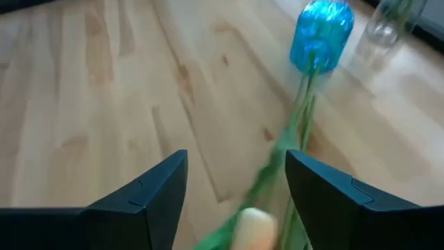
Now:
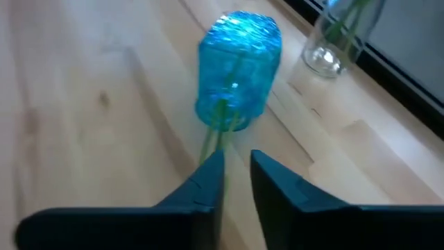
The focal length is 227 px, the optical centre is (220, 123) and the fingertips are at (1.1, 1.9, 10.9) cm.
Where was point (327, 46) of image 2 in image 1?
[387, 22]
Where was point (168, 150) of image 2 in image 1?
[272, 89]
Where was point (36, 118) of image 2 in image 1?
[185, 70]
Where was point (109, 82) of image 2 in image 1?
[225, 49]
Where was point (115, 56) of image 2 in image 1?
[226, 33]
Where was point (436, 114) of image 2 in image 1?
out of view
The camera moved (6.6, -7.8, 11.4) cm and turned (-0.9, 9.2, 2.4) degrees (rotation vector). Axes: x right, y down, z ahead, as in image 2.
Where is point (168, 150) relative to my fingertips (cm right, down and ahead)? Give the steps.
In image 1: (272, 89)
Lens distortion: small
With the camera's turn undone = (272, 89) rotated by (0.9, -9.2, -2.4) degrees = (233, 85)
Parallax in x = 233 - 168 = 65 px
Pixels from centre = 233 - 220 = 13 px
Depth = (focal length * move right - pixels from centre * move ahead) / parallax = (227 * 6.6 - 13 * 11.4) / 65 = (1498.2 - 148.2) / 65 = 1350 / 65 = 20.8 cm
Right of the camera = (x - centre x) * depth / focal length = (168 - 220) * 20.8 / 227 = -4.8 cm
Down from the camera = (y - centre y) * depth / focal length = (150 - 123) * 20.8 / 227 = 2.5 cm
Offset = (right, down, depth) - fingertips = (-4.8, 2.5, 20.8) - (1.1, 1.9, 10.9) = (-5.9, 0.6, 9.9) cm
Would the fingertips close on that exact spot? no
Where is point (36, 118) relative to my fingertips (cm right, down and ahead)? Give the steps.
In image 1: (185, 70)
Lens distortion: small
With the camera's turn undone = (185, 70) rotated by (0.9, -9.2, -2.4) degrees = (144, 66)
Parallax in x = 144 - 36 = 108 px
Pixels from centre = 144 - 220 = -76 px
Depth = (focal length * move right - pixels from centre * move ahead) / parallax = (227 * 6.6 - (-76) * 11.4) / 108 = (1498.2 - (-866.4)) / 108 = 2364.6 / 108 = 21.9 cm
Right of the camera: about -18.0 cm
Down from the camera: about -0.5 cm
Offset = (right, down, depth) - fingertips = (-18.0, -0.5, 21.9) - (1.1, 1.9, 10.9) = (-19.1, -2.4, 11.0) cm
Would the fingertips close on that exact spot? no
